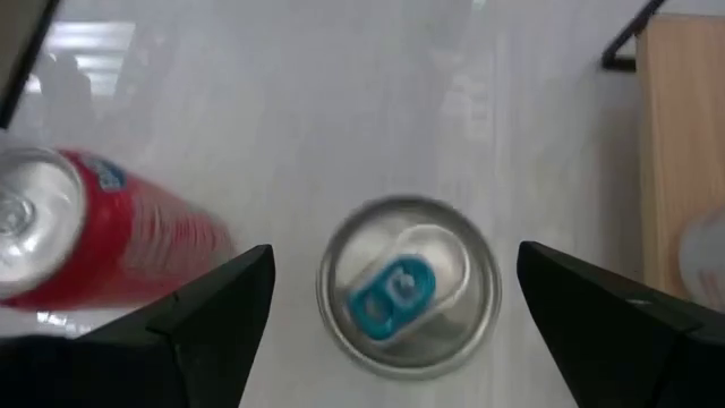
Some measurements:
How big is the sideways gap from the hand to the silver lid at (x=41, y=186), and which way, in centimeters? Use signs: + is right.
-12.1
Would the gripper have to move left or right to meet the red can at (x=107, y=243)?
left
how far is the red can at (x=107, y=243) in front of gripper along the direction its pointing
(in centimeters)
2.0
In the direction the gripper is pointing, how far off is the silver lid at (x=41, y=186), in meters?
0.024
